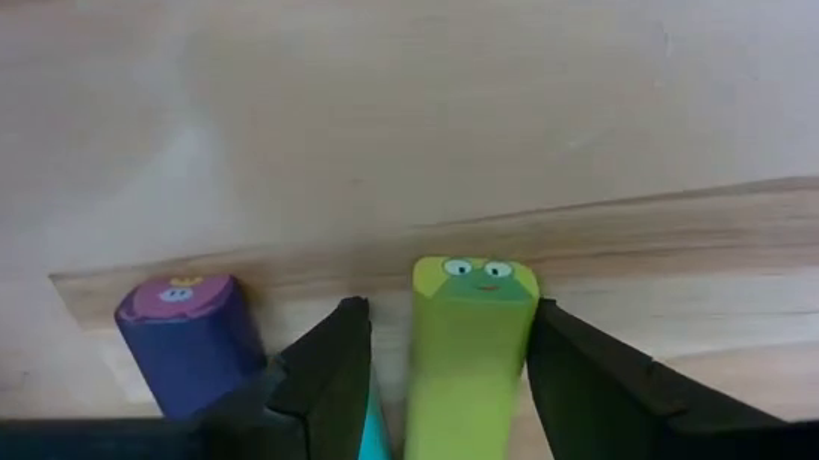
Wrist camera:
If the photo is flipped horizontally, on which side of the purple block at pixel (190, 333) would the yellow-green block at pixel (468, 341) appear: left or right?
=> Left.
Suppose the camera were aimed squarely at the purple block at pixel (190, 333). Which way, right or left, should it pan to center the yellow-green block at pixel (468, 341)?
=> Right.
